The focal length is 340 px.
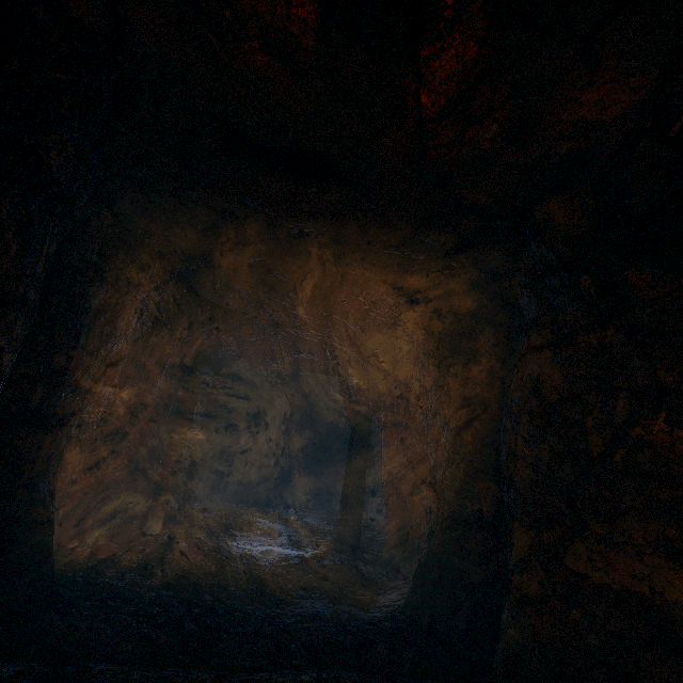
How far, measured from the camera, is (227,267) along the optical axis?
5.58 meters

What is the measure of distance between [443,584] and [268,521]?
5901 millimetres

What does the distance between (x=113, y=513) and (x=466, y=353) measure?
25.4 ft

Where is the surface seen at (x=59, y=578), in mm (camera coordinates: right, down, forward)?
(-3419, 2876, 4137)

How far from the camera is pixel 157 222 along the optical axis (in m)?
4.54

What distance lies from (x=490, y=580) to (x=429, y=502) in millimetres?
1597

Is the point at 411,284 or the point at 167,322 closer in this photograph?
the point at 411,284

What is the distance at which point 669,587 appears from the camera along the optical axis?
7.45ft

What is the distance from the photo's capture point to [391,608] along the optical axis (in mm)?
4402

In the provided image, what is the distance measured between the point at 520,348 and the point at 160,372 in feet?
20.8

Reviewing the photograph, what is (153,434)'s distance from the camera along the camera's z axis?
8.18 meters

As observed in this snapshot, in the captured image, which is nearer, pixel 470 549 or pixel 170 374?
pixel 470 549

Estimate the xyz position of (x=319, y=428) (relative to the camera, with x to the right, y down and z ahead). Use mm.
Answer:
(-836, 3323, 13047)

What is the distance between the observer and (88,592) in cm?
387

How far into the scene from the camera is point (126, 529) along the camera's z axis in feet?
22.1

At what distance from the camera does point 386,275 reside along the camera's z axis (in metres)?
5.11

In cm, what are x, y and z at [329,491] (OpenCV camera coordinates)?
(-46, 566, 1288)

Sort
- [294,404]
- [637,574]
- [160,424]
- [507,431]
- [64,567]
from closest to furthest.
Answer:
1. [637,574]
2. [507,431]
3. [64,567]
4. [160,424]
5. [294,404]

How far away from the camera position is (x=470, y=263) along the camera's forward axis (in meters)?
4.61

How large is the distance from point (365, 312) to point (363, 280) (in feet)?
3.92

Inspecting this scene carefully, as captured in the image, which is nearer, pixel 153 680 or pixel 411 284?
pixel 153 680

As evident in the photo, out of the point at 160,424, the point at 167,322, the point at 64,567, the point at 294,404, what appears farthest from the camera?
the point at 294,404

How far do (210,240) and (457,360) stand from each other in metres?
4.01
